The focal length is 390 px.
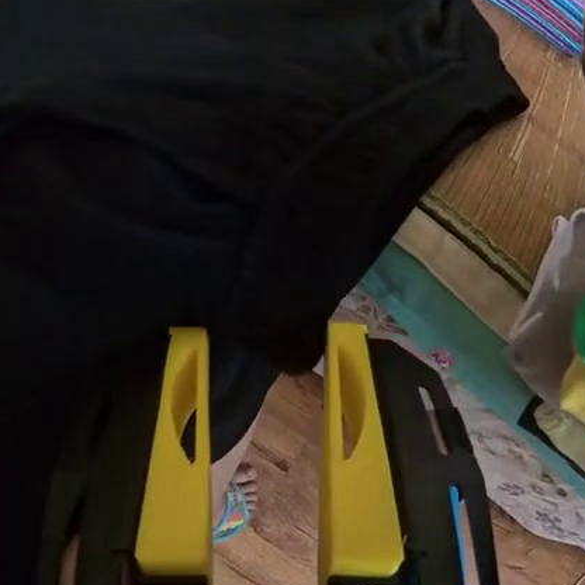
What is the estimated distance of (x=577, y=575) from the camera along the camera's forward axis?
690 millimetres

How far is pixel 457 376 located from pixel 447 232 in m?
0.118

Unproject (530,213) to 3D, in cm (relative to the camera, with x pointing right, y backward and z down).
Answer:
(19.8, -29.4, -6.9)

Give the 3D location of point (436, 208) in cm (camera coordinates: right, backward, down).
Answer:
(10.4, -27.3, -6.2)

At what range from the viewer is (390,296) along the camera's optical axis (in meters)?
0.295

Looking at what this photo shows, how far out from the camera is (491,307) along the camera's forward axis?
0.839ft

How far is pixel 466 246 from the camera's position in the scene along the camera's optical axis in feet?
0.872

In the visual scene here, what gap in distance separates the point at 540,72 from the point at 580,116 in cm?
8.0

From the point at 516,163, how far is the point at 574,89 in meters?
0.268

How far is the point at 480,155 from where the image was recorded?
30.9 centimetres

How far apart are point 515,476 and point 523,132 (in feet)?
1.276

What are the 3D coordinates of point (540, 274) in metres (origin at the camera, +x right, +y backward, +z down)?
(0.182, -0.258, -0.016)

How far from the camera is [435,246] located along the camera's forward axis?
0.851 ft

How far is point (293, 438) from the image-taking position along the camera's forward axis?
0.769m

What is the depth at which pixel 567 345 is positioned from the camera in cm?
14.8

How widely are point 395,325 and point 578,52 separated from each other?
528mm

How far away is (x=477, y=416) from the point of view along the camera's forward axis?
0.346 metres
